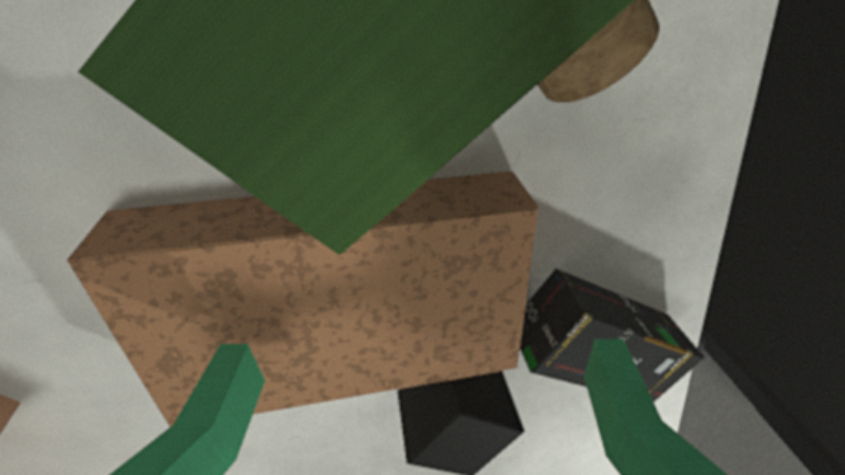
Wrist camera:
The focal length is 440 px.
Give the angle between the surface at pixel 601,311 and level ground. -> 89°
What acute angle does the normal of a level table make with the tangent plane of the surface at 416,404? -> 0°
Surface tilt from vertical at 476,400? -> 0°
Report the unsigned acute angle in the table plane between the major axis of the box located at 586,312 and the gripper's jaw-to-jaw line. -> 33°
